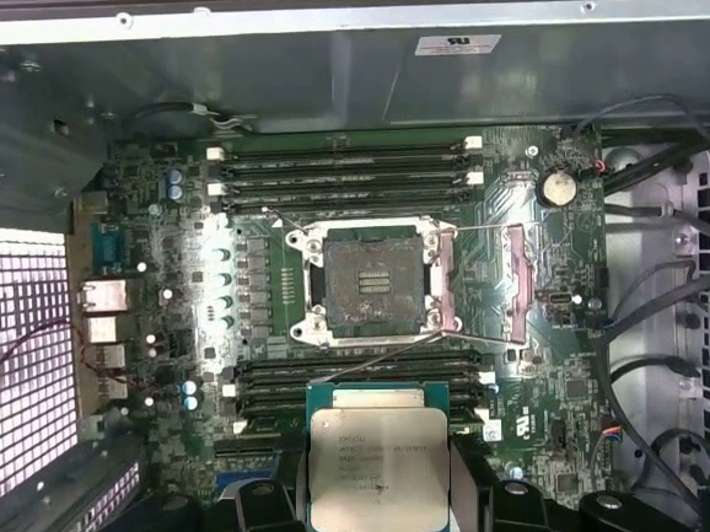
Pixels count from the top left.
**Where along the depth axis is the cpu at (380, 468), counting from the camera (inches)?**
5.7 in

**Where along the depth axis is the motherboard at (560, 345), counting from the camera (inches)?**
11.8 in

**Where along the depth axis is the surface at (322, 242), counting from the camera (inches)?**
11.4 in

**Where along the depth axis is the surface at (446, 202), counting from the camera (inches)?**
11.4 in

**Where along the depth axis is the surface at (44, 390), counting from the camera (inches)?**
8.9 in

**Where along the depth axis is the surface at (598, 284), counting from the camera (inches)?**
11.6 in

